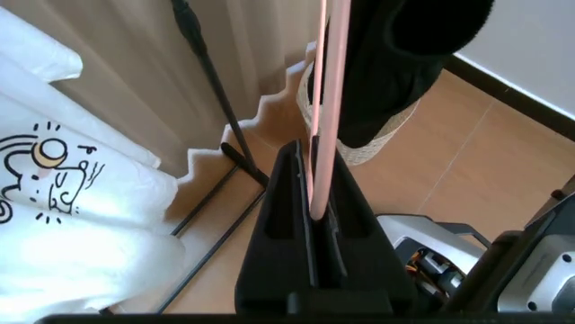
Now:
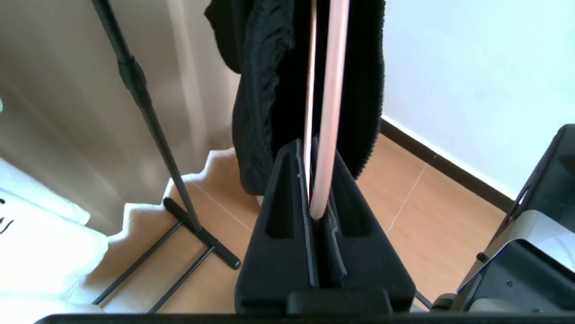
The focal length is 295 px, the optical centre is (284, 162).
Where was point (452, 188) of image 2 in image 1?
[524, 125]
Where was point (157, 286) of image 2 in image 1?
[222, 222]
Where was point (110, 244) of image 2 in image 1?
[179, 185]
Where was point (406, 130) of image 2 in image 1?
[473, 61]
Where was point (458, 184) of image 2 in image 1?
[532, 121]
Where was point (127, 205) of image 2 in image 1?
[189, 150]
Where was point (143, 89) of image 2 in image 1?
[198, 36]
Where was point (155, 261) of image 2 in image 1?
[219, 200]
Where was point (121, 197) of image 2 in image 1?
[184, 143]
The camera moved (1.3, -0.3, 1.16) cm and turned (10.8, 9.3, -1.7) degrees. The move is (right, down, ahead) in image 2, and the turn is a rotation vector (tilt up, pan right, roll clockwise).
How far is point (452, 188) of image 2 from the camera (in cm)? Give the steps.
Same point in image 1: (524, 125)
Lens distortion: small
With the camera's turn undone = (524, 125) rotated by (-10.8, -9.3, 1.7) degrees = (453, 188)
Parallax in x = 453 − 452 = 1 px, too small to triangulate
Estimated depth ≈ 142.0 cm
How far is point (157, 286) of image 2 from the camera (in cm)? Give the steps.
Same point in image 1: (222, 222)
Lens distortion: small
With the camera's turn undone = (222, 222) rotated by (-10.8, -9.3, 1.7) degrees = (161, 285)
Parallax in x = 161 − 157 = 4 px, too small to triangulate
Estimated depth ≈ 105.6 cm
